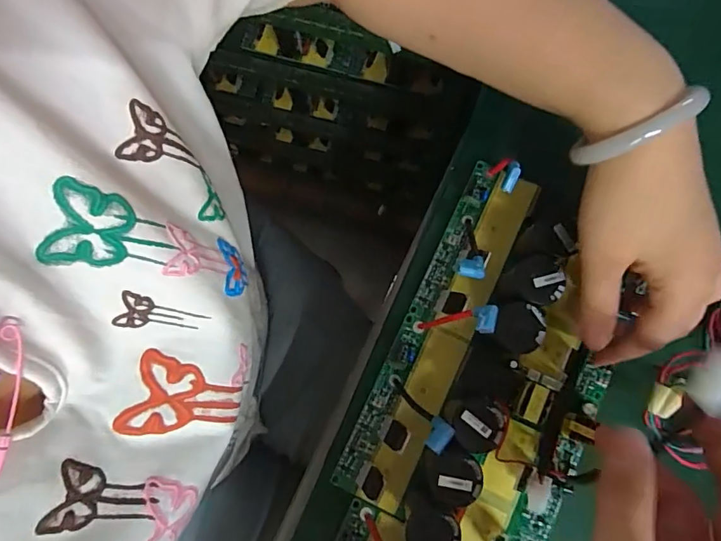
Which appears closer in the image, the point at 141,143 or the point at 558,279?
the point at 141,143

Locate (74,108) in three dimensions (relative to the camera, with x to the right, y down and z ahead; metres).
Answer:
(-0.108, -0.061, 0.185)

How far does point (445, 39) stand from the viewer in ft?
0.838

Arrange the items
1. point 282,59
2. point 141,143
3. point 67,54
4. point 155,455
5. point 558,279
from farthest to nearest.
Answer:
point 282,59, point 558,279, point 155,455, point 141,143, point 67,54

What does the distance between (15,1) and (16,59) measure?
0.059 ft

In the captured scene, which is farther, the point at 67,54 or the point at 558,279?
the point at 558,279

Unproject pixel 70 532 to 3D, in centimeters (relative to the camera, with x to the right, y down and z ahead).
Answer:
(-12.0, 10.9, 20.3)

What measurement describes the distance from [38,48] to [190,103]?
95mm

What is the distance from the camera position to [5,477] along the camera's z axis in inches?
7.36

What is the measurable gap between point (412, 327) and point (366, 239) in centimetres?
70.3

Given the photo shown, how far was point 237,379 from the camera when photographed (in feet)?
0.839

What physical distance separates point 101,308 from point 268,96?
576 millimetres

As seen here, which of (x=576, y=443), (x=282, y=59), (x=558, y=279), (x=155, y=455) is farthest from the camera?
(x=282, y=59)

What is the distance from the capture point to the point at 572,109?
0.753 feet

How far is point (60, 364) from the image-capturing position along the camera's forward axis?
0.206 metres

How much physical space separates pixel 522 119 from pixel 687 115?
15.0 cm

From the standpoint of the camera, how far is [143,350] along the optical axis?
0.226 meters

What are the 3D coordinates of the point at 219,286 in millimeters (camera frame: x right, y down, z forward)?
(-69, 8, 237)

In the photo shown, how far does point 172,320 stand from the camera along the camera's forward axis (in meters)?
0.228

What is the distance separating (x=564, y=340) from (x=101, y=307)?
0.897ft

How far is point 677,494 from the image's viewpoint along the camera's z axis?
22.0 cm

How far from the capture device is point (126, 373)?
0.739ft

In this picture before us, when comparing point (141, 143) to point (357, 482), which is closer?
point (141, 143)
